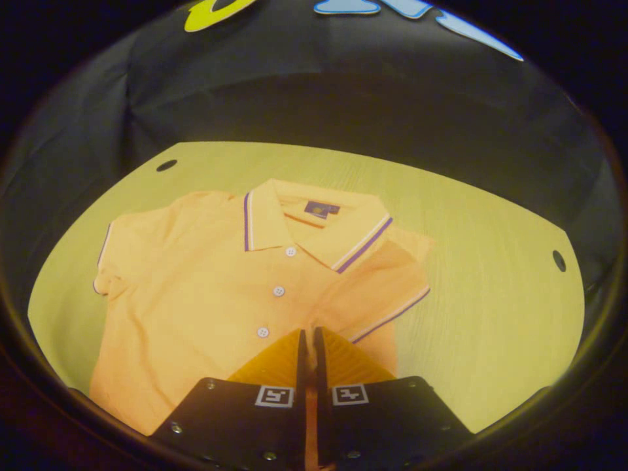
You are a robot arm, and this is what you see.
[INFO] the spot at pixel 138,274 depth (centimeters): 15.8
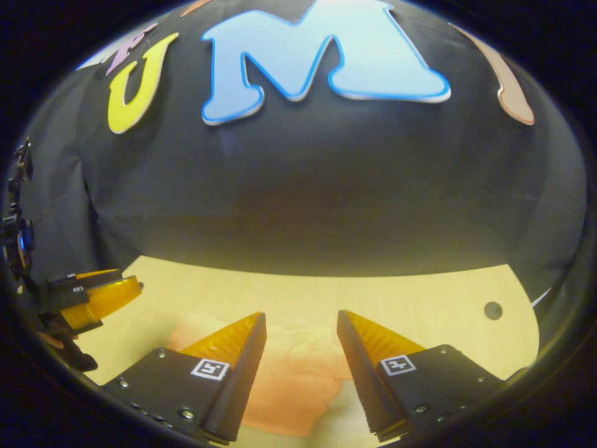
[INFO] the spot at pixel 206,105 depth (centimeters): 26.8
